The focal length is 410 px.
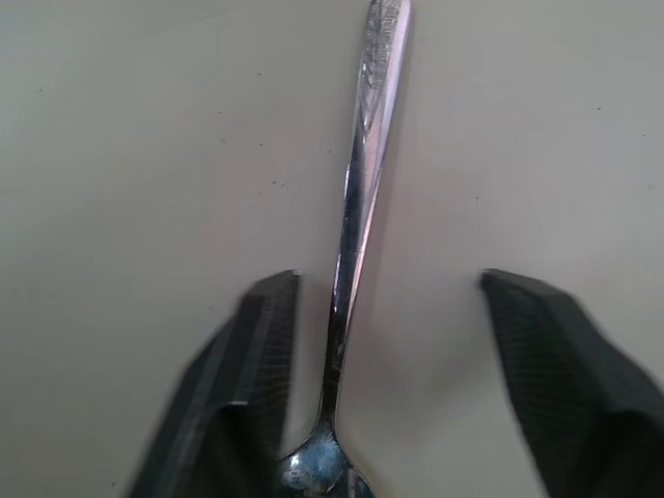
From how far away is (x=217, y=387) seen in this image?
0.208ft

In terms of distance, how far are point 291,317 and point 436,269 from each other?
0.134 ft

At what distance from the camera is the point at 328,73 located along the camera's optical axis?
11.8 cm

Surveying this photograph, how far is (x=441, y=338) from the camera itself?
103 mm

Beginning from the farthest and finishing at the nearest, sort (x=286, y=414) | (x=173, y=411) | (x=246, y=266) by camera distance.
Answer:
(x=246, y=266) > (x=286, y=414) > (x=173, y=411)

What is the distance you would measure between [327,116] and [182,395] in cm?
8.3

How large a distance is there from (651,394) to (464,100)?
84 mm

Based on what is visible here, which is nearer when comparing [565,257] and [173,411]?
[173,411]

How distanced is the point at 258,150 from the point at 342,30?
44 millimetres

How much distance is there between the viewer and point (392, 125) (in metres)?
0.114

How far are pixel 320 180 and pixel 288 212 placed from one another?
1.2cm

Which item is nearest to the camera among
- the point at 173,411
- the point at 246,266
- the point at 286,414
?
the point at 173,411

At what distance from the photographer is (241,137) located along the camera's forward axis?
0.119m

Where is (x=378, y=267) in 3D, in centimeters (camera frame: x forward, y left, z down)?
(10.7, -1.4, 0.5)

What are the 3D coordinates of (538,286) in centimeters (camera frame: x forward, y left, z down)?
(8.4, -4.4, 0.8)

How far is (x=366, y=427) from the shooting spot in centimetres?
9.9

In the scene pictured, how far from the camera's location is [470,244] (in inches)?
4.27

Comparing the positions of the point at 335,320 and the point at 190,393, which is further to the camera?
the point at 335,320

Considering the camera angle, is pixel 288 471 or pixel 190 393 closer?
pixel 190 393

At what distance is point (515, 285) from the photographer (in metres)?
0.085

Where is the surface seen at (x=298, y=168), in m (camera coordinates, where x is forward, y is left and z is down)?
(0.114, 0.008, -0.022)

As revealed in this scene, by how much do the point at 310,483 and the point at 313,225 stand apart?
0.205 ft

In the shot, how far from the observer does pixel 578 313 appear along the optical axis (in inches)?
2.89
